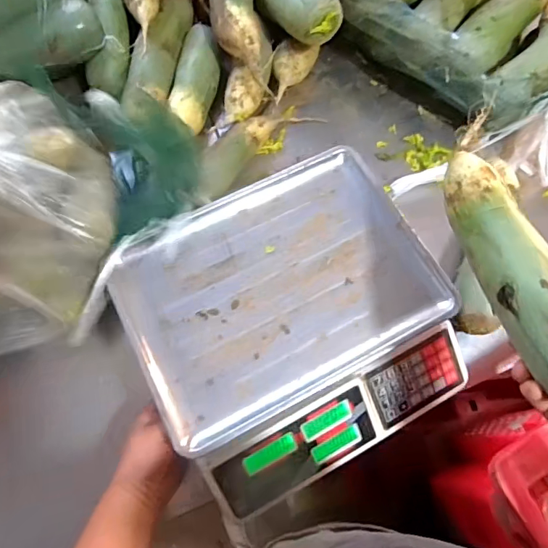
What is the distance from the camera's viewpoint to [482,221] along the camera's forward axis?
1.343 feet

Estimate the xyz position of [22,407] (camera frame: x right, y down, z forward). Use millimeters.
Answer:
(-342, 179, 622)

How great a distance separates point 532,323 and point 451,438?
48.9 cm

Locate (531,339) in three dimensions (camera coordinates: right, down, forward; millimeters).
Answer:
(189, 46, 351)

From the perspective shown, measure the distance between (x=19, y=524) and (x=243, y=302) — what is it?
1.357 feet

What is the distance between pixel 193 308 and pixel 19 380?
30.6cm

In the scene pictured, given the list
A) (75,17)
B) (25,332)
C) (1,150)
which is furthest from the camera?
(75,17)

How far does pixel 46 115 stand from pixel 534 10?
0.722 meters

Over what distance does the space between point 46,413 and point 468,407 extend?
0.644 metres

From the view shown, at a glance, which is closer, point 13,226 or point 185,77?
point 13,226

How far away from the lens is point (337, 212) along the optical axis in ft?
1.811

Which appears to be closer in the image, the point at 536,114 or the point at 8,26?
the point at 8,26

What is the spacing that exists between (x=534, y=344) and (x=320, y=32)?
0.475 meters

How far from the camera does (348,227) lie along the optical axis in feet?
1.780

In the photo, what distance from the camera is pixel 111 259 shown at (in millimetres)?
493

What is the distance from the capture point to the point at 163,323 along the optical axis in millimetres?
488

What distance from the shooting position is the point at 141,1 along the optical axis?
61.7 cm

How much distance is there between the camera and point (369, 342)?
49.6 centimetres

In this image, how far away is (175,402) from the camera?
46.7 centimetres

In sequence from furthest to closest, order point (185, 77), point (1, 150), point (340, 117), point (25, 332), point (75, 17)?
point (340, 117) > point (185, 77) > point (75, 17) > point (25, 332) > point (1, 150)

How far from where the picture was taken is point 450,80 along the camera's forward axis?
649 mm

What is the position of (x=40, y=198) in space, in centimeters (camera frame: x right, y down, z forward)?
(-23.2, -7.6, 44.1)

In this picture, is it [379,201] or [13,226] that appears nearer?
[13,226]
